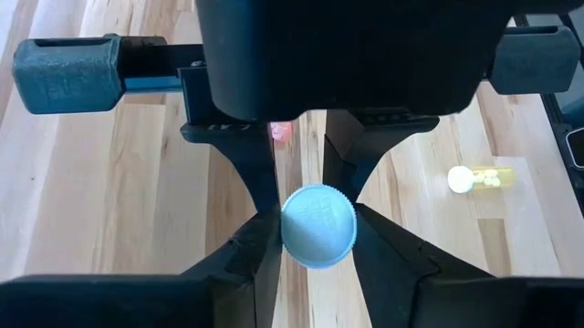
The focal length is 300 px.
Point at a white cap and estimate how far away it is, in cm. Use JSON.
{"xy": [319, 217], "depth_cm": 9.5}
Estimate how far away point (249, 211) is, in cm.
26.4
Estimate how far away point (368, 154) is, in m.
0.125
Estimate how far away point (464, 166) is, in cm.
31.6
